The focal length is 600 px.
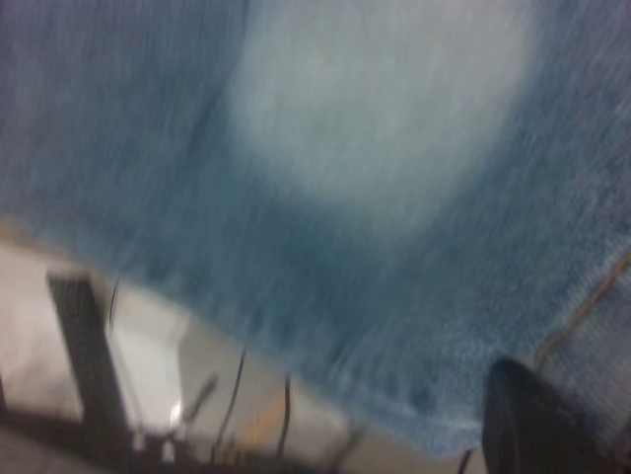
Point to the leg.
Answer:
[385,110]

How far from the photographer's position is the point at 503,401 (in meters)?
0.110

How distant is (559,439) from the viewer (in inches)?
3.66

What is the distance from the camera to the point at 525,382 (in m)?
0.112

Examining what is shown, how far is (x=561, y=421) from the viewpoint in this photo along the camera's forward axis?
3.89 inches
